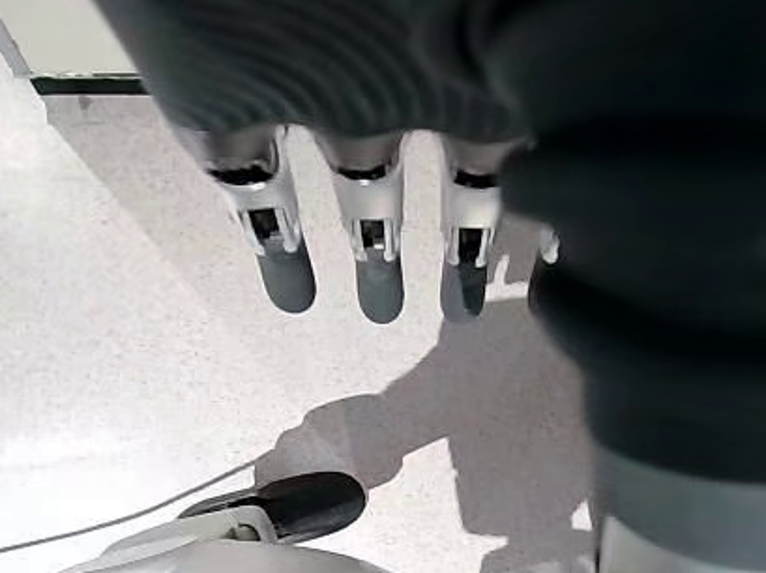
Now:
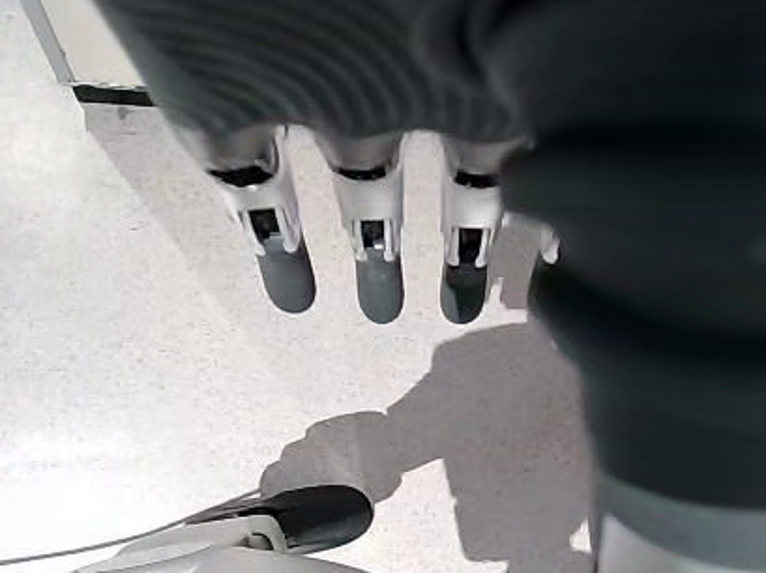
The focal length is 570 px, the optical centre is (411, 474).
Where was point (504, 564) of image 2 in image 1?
[503, 540]
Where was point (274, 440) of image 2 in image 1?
[261, 430]
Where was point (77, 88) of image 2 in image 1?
[35, 81]
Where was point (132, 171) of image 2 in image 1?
[97, 162]
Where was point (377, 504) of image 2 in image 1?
[370, 489]
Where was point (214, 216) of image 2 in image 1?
[185, 203]
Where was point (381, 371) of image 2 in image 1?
[365, 353]
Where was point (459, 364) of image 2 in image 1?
[446, 340]
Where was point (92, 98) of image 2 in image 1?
[51, 89]
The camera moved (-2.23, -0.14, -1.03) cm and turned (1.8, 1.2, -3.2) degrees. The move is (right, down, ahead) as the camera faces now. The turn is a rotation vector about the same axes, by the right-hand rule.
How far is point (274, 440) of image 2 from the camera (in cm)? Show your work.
Same point in image 1: (261, 430)
Lens distortion: small
With the camera's turn undone = (261, 430) rotated by (-1.8, -1.2, 3.2) degrees = (251, 439)
Parallax in x = 251 - 274 = -23 px
Pixels from centre = 251 - 411 = -160 px
Depth = (focal length · move right - pixels from centre · move ahead) / parallax = (570 · (-2.23) - (-160) · (-1.03)) / (-23) = (-1271.1 - 164.8) / (-23) = -1435.9 / (-23) = 62.4 cm
